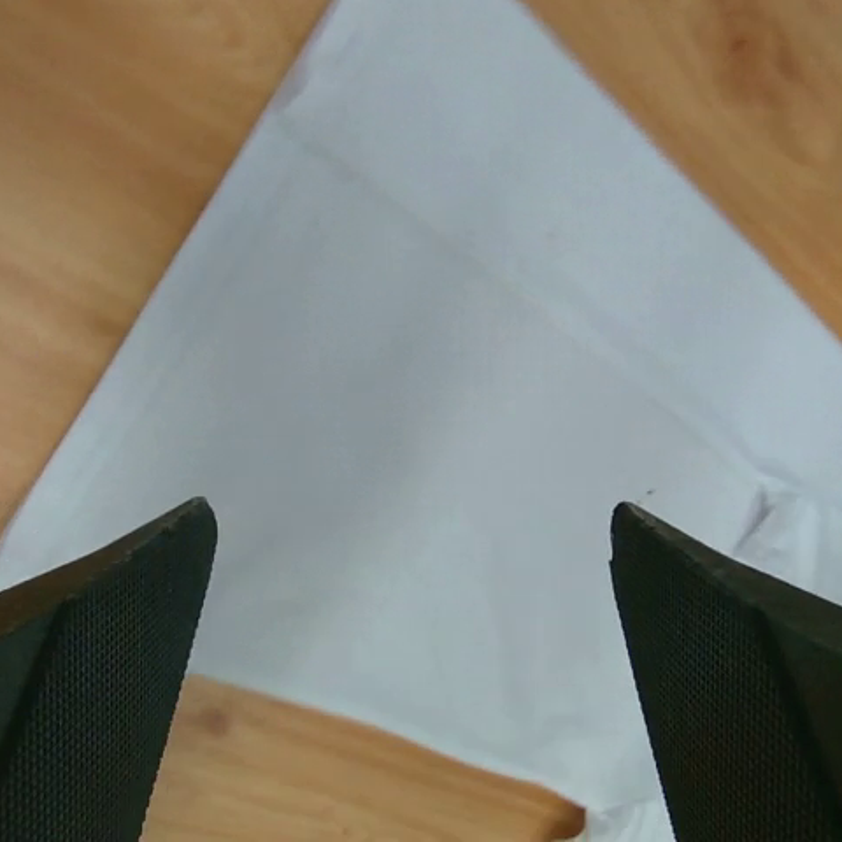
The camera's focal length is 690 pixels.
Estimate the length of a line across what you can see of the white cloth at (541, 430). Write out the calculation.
Actual size ≈ 33.0 cm
Opposite edges: (360, 718), (693, 190)
Apparent size = √((693 - 360)² + (718 - 190)²) = 624 px
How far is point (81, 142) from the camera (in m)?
0.25
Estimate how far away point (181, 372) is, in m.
0.28
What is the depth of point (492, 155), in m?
0.32
